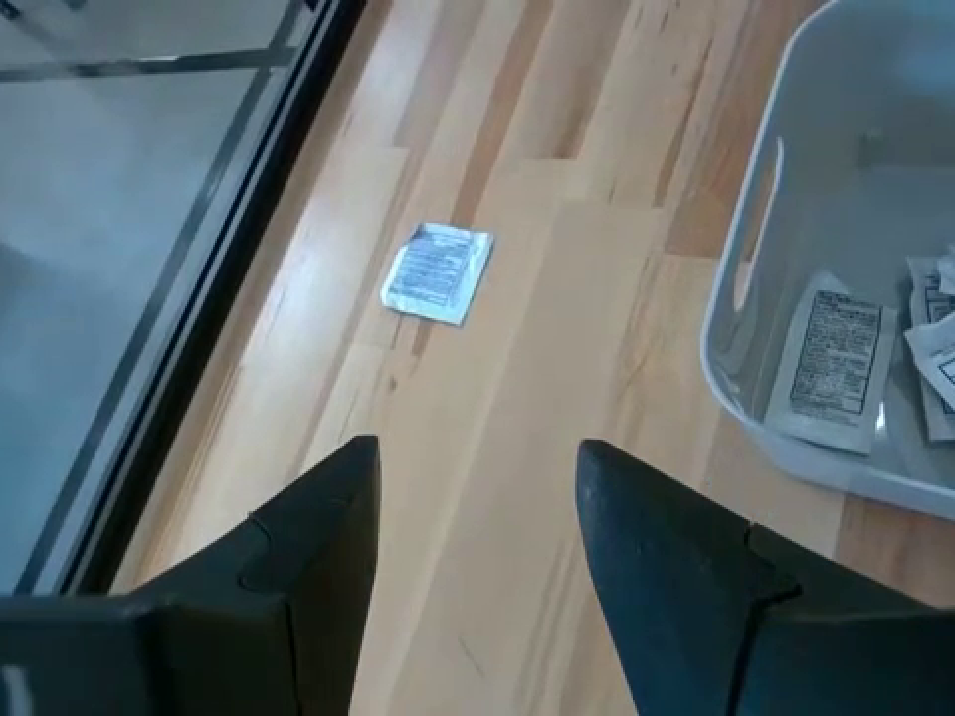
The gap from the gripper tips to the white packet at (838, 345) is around 17.8 cm.
